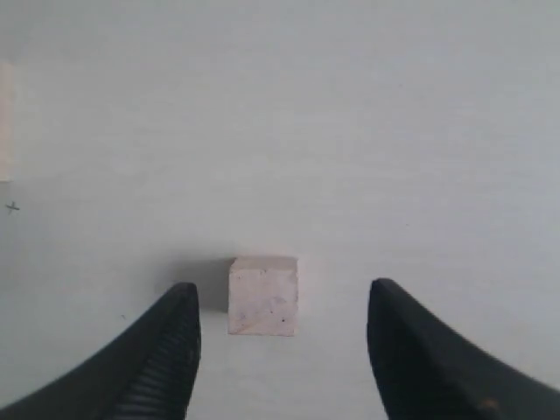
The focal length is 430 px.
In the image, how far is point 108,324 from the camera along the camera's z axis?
0.29m

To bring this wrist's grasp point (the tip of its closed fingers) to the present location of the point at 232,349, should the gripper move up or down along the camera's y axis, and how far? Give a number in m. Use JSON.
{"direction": "down", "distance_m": 0.070}

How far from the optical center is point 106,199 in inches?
11.43

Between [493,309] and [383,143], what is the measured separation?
0.423ft

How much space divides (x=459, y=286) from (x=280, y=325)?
0.12 m

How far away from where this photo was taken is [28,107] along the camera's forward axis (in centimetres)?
29.2

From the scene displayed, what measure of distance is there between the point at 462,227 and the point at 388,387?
0.669ft

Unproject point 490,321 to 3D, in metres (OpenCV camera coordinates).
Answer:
(0.137, 0.083, 0.282)

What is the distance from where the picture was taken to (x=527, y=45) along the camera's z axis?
0.28 meters

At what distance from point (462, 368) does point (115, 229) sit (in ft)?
0.84

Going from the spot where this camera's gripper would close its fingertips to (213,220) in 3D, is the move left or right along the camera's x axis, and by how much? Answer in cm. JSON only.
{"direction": "left", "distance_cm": 4.5}

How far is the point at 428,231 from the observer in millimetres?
283

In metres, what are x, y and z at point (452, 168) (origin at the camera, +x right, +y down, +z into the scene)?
(0.114, -0.016, 0.283)

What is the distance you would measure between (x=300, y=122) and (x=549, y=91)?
161 mm

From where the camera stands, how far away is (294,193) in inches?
11.22

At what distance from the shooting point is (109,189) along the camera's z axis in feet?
0.95

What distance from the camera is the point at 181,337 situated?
0.10 metres

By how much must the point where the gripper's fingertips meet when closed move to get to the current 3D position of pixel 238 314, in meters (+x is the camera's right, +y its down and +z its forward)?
(-0.025, 0.035, 0.126)

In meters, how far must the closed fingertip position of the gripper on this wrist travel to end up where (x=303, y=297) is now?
0.17

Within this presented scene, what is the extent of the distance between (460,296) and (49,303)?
0.27 meters

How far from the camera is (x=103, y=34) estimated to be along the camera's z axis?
0.956 ft

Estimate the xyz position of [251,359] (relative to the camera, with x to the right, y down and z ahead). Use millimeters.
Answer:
(-18, 110, 287)
